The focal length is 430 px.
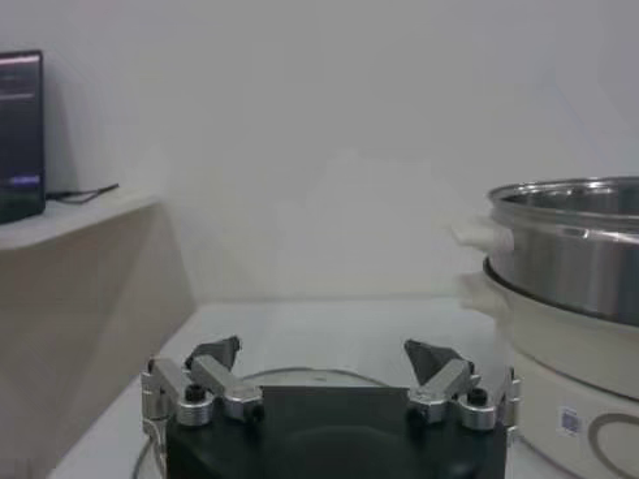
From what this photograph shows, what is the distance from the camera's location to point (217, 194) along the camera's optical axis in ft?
2.519

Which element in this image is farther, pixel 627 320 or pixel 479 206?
pixel 479 206

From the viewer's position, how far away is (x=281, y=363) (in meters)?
0.568

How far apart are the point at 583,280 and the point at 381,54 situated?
51.1 cm

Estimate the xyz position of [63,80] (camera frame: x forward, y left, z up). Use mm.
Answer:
(751, 461, 286)

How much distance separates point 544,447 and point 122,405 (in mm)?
446

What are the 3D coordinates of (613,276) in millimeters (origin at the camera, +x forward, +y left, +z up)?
(307, -209, -26)

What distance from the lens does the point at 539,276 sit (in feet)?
1.163

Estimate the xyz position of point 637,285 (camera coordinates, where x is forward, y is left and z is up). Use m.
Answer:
(0.298, -0.219, -0.032)

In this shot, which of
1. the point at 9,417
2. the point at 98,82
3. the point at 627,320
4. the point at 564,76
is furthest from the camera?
the point at 9,417

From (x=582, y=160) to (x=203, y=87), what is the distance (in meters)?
0.645

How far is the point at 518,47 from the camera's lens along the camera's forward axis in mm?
683

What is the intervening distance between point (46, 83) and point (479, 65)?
0.754 meters

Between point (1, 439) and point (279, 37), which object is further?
point (1, 439)

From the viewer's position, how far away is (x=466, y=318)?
0.669m

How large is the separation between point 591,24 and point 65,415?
1.219m

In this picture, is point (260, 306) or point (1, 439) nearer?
point (260, 306)

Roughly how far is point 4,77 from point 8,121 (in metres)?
0.077

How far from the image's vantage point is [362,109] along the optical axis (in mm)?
719

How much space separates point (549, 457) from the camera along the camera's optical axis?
14.50 inches

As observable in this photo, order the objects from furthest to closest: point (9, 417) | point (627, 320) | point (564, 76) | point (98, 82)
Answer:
point (9, 417) → point (98, 82) → point (564, 76) → point (627, 320)

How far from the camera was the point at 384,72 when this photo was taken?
70.5 centimetres

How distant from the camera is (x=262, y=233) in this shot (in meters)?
0.775
